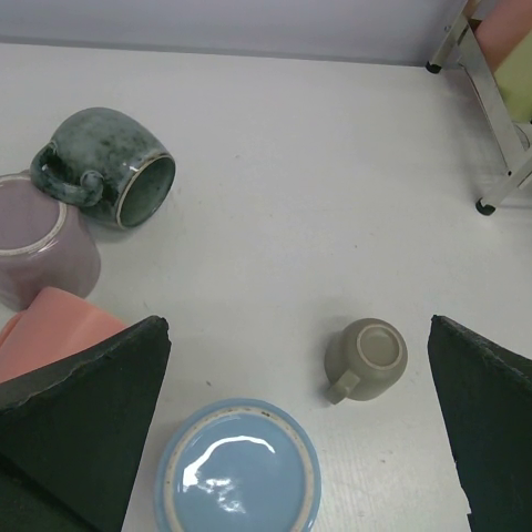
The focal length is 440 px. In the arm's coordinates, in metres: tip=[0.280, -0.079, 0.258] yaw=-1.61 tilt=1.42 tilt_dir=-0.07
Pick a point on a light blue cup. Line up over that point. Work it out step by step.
Light blue cup: pixel (238, 468)
Where the gripper would land: (248, 418)
Offset right in the picture ≈ -0.004 m
Offset up in the picture ≈ -0.029 m
Picture right, in the arm's axes = (cos(yaw), sin(yaw)) = (cos(-1.61), sin(-1.61)) = (-0.039, -0.999)
Picture up, in the arm's axes = (-sin(yaw), cos(yaw)) = (0.999, -0.039)
Move = offset right * picture right + offset up * picture up = -0.004 * (-0.039, -0.999) + (-0.029) * (0.999, -0.039) = (-0.029, 0.005) m
Goal = tip + move = (0.280, -0.079) + (-0.029, 0.005) = (0.251, -0.074) m
Distance to move = sqrt((-0.029)^2 + 0.005^2) = 0.029 m
Already lined up (within 0.02 m)? 0.029 >= 0.02, so no
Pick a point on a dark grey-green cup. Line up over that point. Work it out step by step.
Dark grey-green cup: pixel (103, 165)
Where the gripper would land: (248, 418)
Offset right in the picture ≈ -0.130 m
Offset up in the picture ≈ 0.185 m
Picture right, in the arm's axes = (cos(yaw), sin(yaw)) = (cos(-1.61), sin(-1.61)) = (-0.039, -0.999)
Picture up, in the arm's axes = (-sin(yaw), cos(yaw)) = (0.999, -0.039)
Move = offset right * picture right + offset up * picture up = -0.130 * (-0.039, -0.999) + 0.185 * (0.999, -0.039) = (0.190, 0.123) m
Goal = tip + move = (0.280, -0.079) + (0.190, 0.123) = (0.470, 0.044) m
Distance to move = sqrt(0.190^2 + 0.123^2) = 0.226 m
Already lined up (within 0.02 m)? 0.226 >= 0.02, so no
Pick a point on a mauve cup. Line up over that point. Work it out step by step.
Mauve cup: pixel (27, 243)
Where the gripper would land: (248, 418)
Offset right in the picture ≈ -0.165 m
Offset up in the picture ≈ 0.109 m
Picture right, in the arm's axes = (cos(yaw), sin(yaw)) = (cos(-1.61), sin(-1.61)) = (-0.039, -0.999)
Picture up, in the arm's axes = (-sin(yaw), cos(yaw)) = (0.999, -0.039)
Move = offset right * picture right + offset up * picture up = -0.165 * (-0.039, -0.999) + 0.109 * (0.999, -0.039) = (0.115, 0.161) m
Goal = tip + move = (0.280, -0.079) + (0.115, 0.161) = (0.395, 0.082) m
Distance to move = sqrt(0.115^2 + 0.161^2) = 0.198 m
Already lined up (within 0.02 m)? 0.198 >= 0.02, so no
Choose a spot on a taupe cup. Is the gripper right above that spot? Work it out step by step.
Taupe cup: pixel (367, 355)
Where the gripper would land: (248, 418)
Offset right in the picture ≈ 0.096 m
Offset up in the picture ≈ 0.062 m
Picture right, in the arm's axes = (cos(yaw), sin(yaw)) = (cos(-1.61), sin(-1.61)) = (-0.039, -0.999)
Picture up, in the arm's axes = (-sin(yaw), cos(yaw)) = (0.999, -0.039)
Move = offset right * picture right + offset up * picture up = 0.096 * (-0.039, -0.999) + 0.062 * (0.999, -0.039) = (0.058, -0.098) m
Goal = tip + move = (0.280, -0.079) + (0.058, -0.098) = (0.338, -0.177) m
Distance to move = sqrt(0.058^2 + (-0.098)^2) = 0.114 m
Lined up (within 0.02 m)? 0.114 >= 0.02, so no
